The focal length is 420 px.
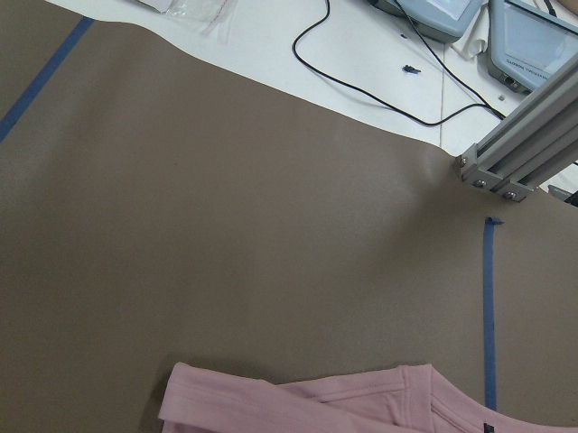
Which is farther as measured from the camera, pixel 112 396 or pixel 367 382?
pixel 367 382

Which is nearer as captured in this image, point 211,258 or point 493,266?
point 211,258

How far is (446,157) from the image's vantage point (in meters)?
0.411

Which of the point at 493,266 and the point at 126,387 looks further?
the point at 493,266

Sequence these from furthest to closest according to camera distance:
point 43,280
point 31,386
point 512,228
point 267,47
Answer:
point 267,47 > point 512,228 > point 43,280 > point 31,386

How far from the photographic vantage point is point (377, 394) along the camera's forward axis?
288mm

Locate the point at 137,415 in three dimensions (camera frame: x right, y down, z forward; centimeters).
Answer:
(-8.8, 11.4, 24.4)

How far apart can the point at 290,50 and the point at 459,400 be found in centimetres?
47.8

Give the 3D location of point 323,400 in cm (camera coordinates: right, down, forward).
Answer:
(2.3, 11.9, 27.6)

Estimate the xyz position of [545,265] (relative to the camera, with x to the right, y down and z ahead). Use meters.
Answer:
(0.236, 0.043, 0.386)

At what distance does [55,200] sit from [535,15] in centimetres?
84.9

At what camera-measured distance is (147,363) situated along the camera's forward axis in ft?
0.846

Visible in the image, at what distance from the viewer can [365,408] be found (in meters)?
0.281

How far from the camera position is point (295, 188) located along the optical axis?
13.74 inches

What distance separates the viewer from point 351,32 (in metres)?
0.641

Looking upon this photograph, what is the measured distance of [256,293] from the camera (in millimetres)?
298

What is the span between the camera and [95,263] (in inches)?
10.88

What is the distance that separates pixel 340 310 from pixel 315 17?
1.614 feet

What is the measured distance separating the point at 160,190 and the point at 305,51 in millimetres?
370

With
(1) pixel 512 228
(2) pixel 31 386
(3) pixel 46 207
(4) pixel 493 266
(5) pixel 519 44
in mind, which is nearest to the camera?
(2) pixel 31 386

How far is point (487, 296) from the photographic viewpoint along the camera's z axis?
1.153 ft

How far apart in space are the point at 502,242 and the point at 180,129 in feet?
0.991

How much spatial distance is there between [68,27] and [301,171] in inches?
9.30
